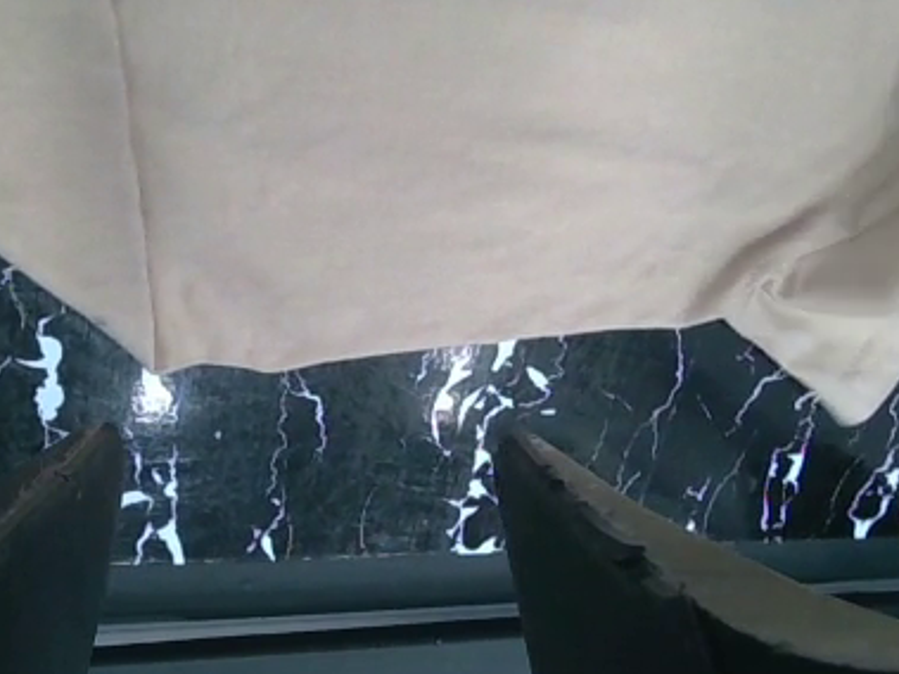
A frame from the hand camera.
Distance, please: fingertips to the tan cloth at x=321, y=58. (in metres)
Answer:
0.158
